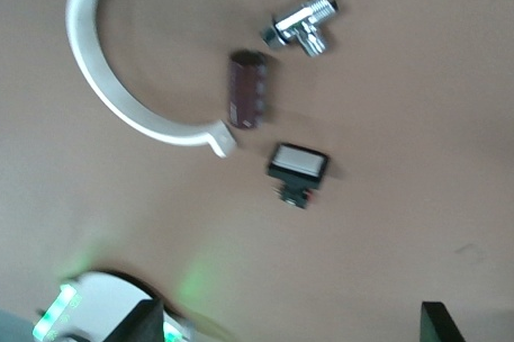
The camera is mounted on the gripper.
Prompt: how far till the fingertips are even with the white curved strip
Response: 0.202 m

Prompt: So is the white curved strip left of the fingers, or right of them?
Response: Left

Prompt: wrist cam says up or down from the tool axis for the white curved strip?
Response: Up

